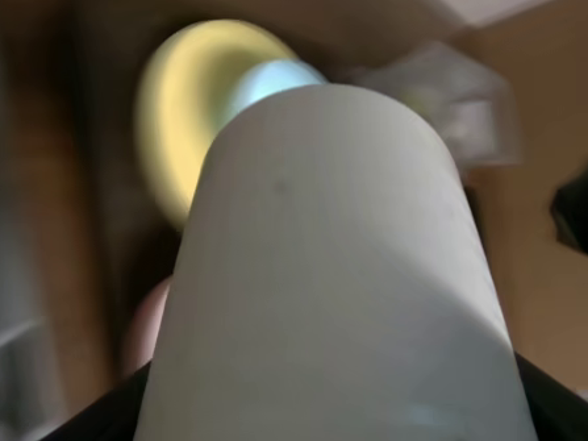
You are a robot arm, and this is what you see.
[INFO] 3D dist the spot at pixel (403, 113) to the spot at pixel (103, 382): 23.4 centimetres.
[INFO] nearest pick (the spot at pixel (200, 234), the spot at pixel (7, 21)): The spot at pixel (200, 234).
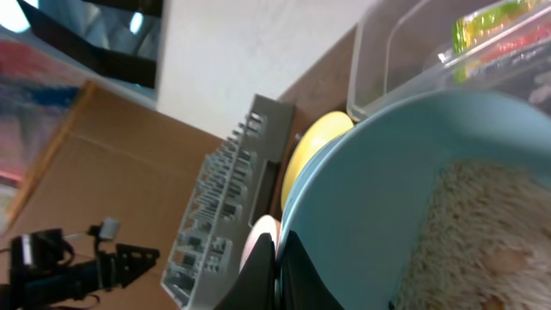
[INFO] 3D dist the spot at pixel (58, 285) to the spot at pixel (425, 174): 58.9 centimetres.
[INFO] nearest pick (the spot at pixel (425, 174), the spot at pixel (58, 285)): The spot at pixel (425, 174).
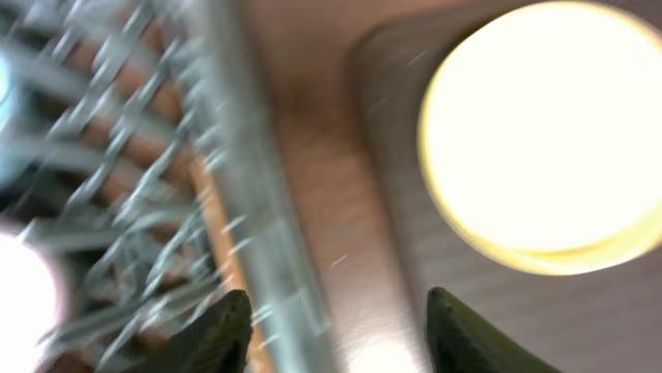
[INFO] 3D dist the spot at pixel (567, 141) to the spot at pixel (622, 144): 3.9 centimetres.
